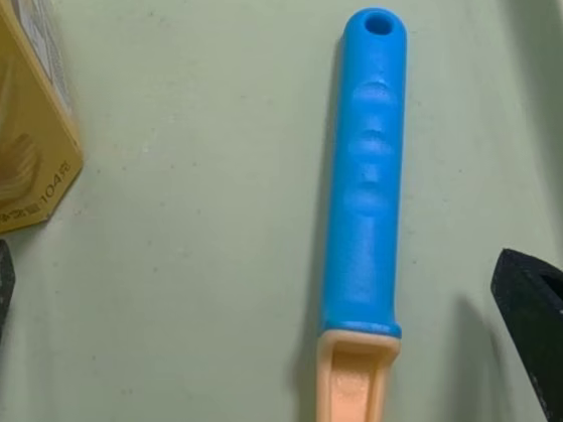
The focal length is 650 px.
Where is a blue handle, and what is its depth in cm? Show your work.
Pixel: (358, 299)
Opposite edges: (332, 171), (400, 172)
Size in pixels = √((400 − 332)² + (172 − 171)²) = 68 px
Real size ≈ 1.3 cm
Distance from the camera = focal length × real size / size in pixels = 650 × 1.3 / 68 = 12.4 cm
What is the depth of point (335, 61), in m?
0.148
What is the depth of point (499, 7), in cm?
15.1
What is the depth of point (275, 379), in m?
0.133
